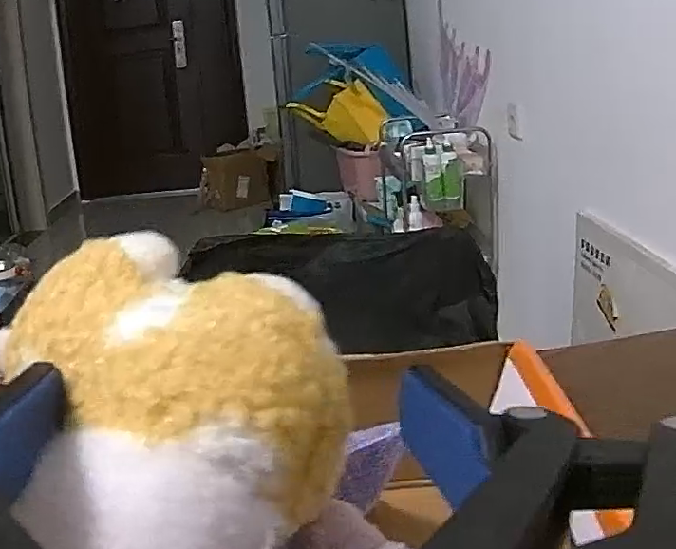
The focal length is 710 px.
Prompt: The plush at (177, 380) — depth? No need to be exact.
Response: 5 in

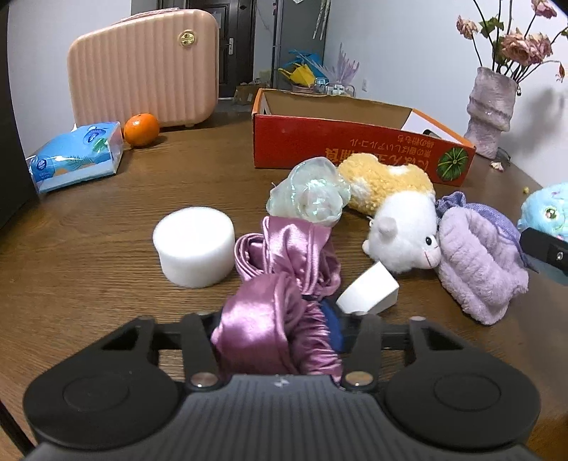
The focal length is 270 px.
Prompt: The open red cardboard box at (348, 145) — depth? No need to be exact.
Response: 12 in

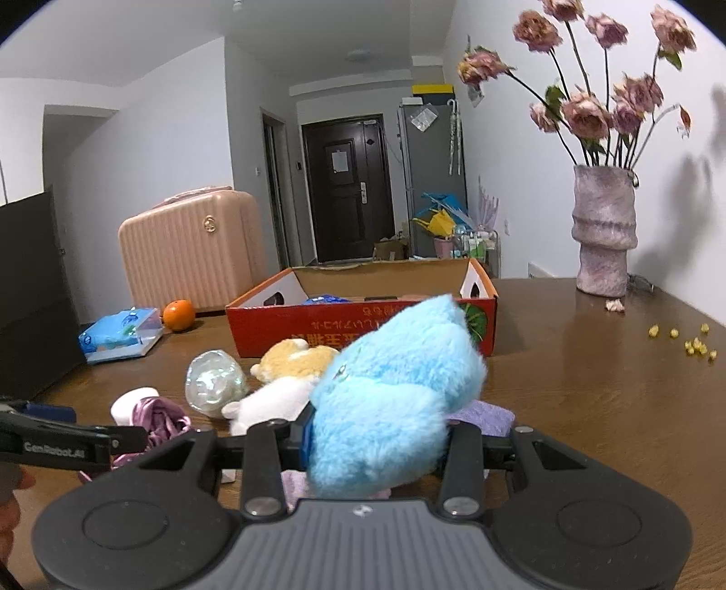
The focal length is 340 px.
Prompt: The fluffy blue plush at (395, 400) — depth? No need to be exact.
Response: 4 in

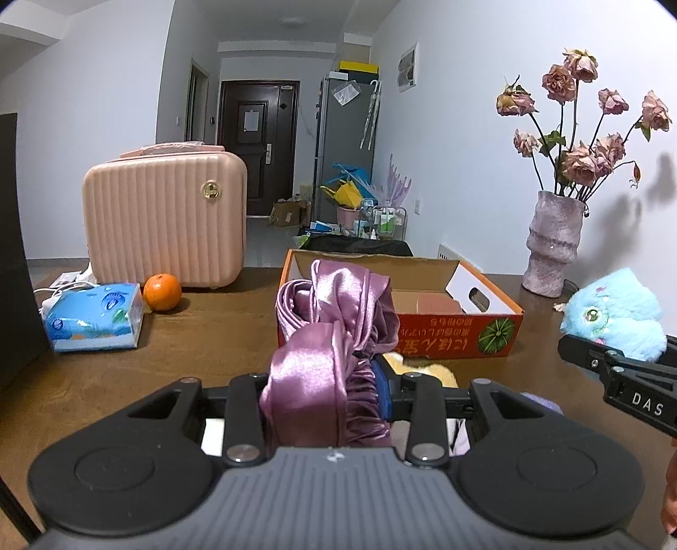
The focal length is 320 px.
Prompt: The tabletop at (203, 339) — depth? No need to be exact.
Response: 16 in

